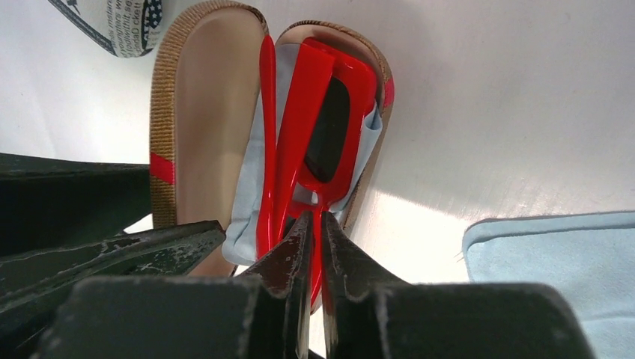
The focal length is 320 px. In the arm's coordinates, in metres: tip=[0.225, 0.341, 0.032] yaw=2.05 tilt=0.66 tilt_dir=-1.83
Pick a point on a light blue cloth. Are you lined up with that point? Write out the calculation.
Light blue cloth: pixel (570, 252)
Going straight down, the gripper lands at: (341, 192)
Offset right in the image ≈ 0.101 m
Offset up in the image ≈ 0.001 m
Image right, in the arm's axes = (cos(yaw), sin(yaw)) = (cos(2.05), sin(2.05)) = (-0.461, 0.887)
Image up, in the arm's axes = (-sin(yaw), cos(yaw)) = (-0.887, -0.461)
Move = offset right * image right + offset up * image up = 0.101 * (-0.461, 0.887) + 0.001 * (-0.887, -0.461) = (-0.047, 0.089) m
Target = tip + move = (0.225, 0.341) + (-0.047, 0.089) = (0.178, 0.430) m
Length of the move = sqrt((-0.047)^2 + 0.089^2) = 0.101 m
Lined up (within 0.02 m)? 0.101 >= 0.02, so no
